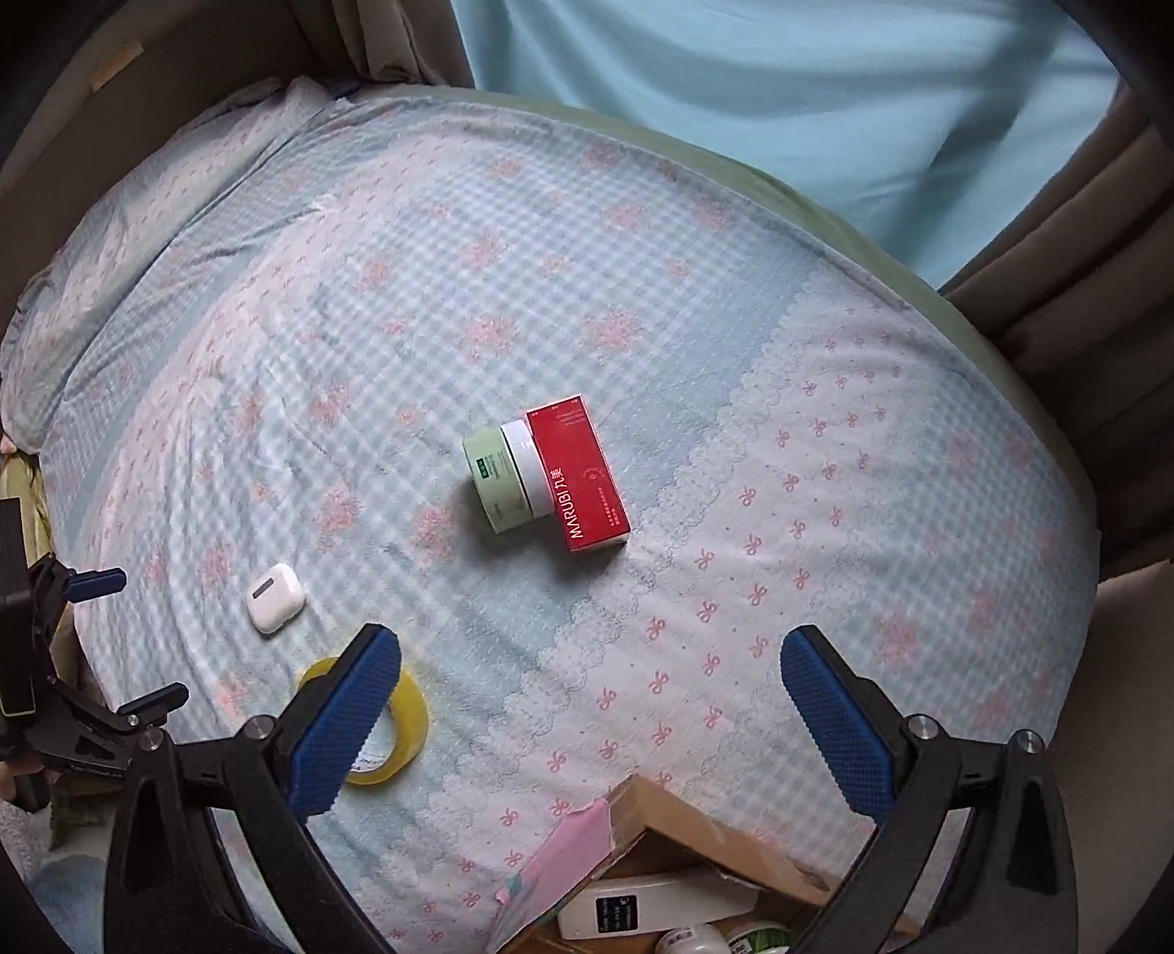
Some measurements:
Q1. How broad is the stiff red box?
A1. 4.0 centimetres

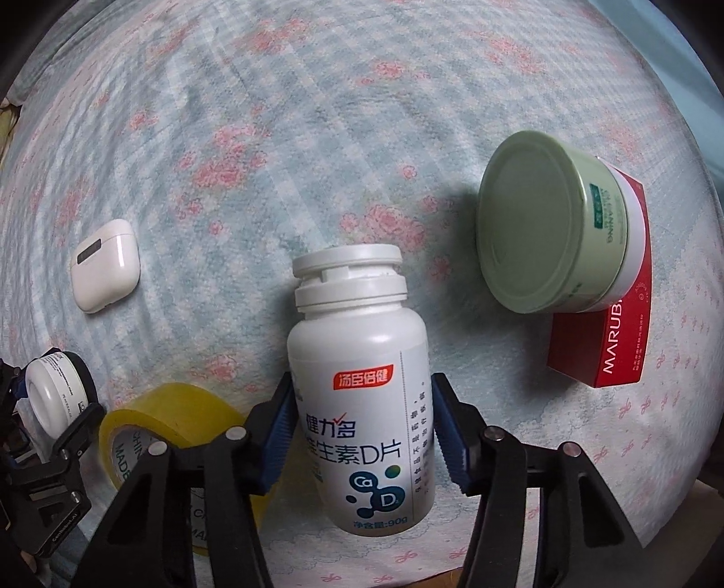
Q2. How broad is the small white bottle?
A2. 4.3 centimetres

